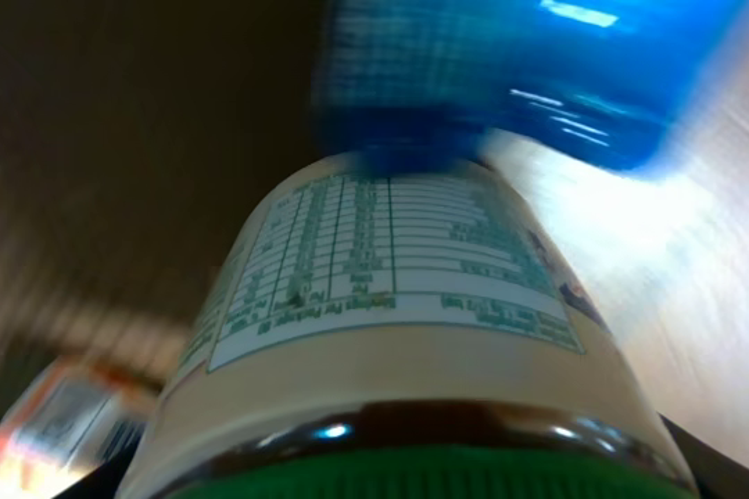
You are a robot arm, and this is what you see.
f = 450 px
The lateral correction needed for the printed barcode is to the left.
